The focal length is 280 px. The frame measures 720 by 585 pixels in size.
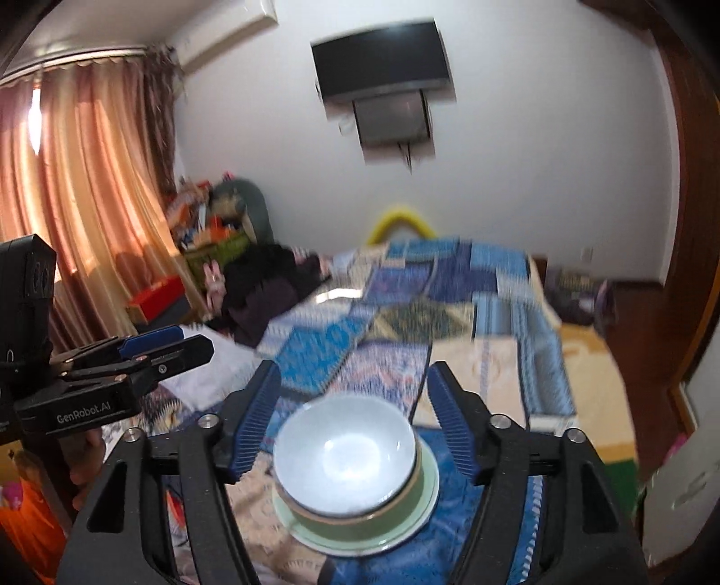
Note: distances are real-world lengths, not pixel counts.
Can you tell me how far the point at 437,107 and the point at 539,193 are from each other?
76.1 centimetres

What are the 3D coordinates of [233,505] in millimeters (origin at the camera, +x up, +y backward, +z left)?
(-270, -266, 155)

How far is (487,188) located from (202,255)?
177.8 cm

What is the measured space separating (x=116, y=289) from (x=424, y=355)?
1.750 meters

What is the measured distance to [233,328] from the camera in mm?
876

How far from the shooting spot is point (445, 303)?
0.675 metres

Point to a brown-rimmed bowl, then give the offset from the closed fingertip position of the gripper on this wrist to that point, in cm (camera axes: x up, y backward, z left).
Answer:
(360, 517), offset (-15.7, -6.2, -0.6)

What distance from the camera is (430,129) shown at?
4.232 ft

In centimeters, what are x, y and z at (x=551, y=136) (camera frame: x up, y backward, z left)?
(91.6, -105.8, -111.9)

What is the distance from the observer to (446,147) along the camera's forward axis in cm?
131.8

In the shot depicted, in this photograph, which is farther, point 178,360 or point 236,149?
point 236,149

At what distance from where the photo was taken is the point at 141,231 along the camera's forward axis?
144.4 centimetres

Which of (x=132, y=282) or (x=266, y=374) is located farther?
(x=132, y=282)

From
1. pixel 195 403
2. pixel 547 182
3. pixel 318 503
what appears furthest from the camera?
pixel 547 182

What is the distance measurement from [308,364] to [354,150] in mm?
1371

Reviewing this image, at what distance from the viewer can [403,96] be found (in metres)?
1.172

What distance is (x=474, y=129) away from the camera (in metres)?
1.211

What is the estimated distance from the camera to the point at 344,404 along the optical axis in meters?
0.305
